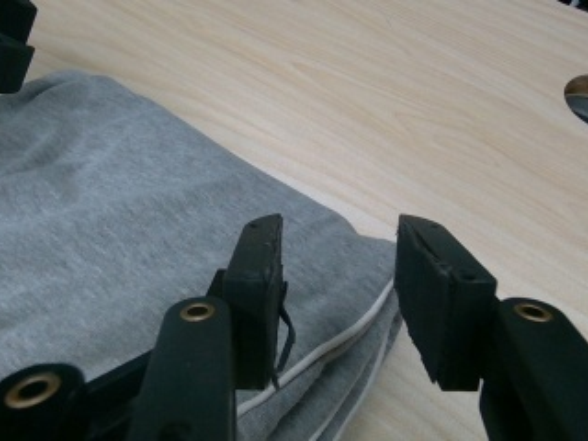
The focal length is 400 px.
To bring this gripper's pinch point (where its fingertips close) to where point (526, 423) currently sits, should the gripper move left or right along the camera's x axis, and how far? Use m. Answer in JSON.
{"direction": "right", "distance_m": 0.024}

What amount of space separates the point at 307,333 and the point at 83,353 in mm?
81

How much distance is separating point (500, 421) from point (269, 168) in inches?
6.41

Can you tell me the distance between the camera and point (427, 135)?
0.718 ft

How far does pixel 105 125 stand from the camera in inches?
7.97

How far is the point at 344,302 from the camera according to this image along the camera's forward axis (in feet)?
0.481

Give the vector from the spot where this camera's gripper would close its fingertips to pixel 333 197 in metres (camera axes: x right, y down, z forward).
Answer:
(0.008, -0.018, 0.087)

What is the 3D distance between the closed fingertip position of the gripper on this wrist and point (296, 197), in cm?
7.4

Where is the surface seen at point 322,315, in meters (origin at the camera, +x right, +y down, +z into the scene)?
(0.010, 0.034, 0.142)

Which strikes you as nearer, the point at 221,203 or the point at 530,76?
the point at 221,203

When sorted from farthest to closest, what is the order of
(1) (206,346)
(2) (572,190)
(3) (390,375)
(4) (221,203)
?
(2) (572,190) > (4) (221,203) > (3) (390,375) > (1) (206,346)

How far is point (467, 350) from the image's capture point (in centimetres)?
7.2

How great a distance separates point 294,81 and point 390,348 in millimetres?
163

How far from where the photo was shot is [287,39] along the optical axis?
26.2 centimetres

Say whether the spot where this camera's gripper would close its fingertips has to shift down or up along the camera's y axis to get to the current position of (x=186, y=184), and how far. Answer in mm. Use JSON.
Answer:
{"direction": "up", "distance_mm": 23}

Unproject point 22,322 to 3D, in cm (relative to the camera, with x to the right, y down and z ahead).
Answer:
(-10.1, 3.8, 15.1)

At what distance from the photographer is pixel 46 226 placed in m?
0.173

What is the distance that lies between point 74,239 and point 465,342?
15.9 cm

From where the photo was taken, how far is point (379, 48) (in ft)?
0.843

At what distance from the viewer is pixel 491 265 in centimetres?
18.0

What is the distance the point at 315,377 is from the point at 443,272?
66 mm

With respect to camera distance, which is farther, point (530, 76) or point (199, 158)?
point (530, 76)

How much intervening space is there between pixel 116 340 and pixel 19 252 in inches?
2.41

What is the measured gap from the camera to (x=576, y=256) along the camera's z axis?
181 millimetres

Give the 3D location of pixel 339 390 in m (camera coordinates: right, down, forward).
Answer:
(0.014, 0.054, 0.127)

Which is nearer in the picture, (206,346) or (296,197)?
(206,346)

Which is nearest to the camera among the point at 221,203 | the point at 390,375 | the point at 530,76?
the point at 390,375
